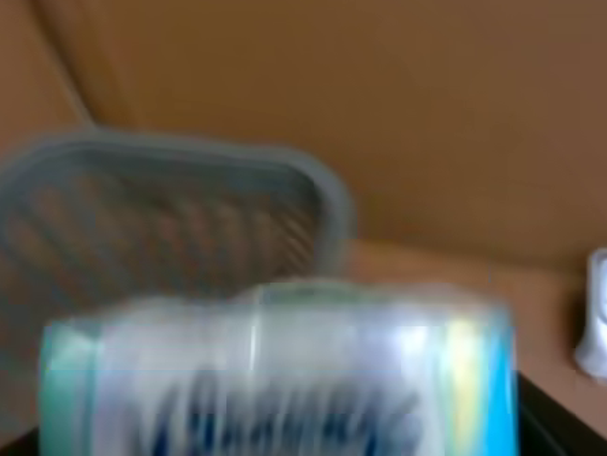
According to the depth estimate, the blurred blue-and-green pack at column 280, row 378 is 6 centimeters from the camera.
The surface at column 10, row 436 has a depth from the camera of 39 centimeters.
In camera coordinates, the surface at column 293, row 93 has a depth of 50 centimeters.
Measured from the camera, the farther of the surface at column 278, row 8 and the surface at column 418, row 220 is the surface at column 418, row 220.
